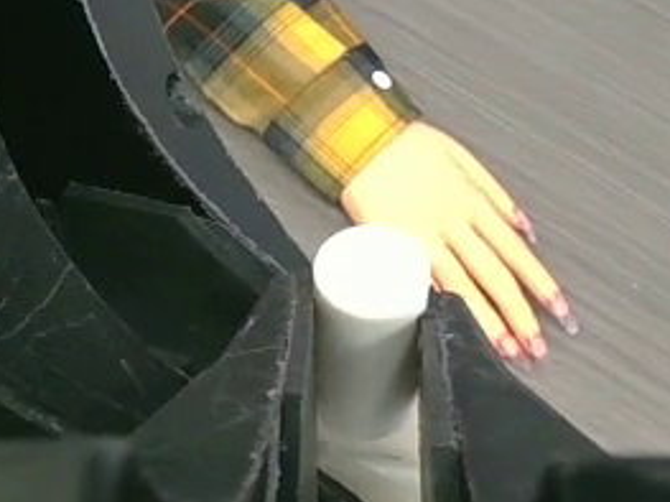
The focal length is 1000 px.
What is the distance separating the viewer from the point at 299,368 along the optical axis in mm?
112

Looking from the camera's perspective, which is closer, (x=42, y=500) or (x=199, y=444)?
(x=42, y=500)

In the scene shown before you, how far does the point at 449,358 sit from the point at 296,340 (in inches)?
0.73

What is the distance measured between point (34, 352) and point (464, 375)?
0.049m

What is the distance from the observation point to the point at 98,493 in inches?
1.44

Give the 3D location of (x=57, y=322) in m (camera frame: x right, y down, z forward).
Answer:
(-0.032, 0.008, 0.120)

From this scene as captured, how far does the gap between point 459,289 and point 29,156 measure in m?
0.405

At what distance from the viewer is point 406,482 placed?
15.6 cm

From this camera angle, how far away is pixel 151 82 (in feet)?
0.477

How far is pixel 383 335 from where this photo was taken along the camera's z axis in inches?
5.13

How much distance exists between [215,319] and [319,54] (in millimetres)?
414

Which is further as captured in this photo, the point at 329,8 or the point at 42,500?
the point at 329,8

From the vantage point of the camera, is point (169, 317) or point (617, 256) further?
point (617, 256)

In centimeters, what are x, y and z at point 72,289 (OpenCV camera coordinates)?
(-3.2, 0.4, 12.3)

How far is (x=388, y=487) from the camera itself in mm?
157

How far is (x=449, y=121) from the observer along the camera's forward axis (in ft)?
2.016

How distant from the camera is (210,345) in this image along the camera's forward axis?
0.559 feet
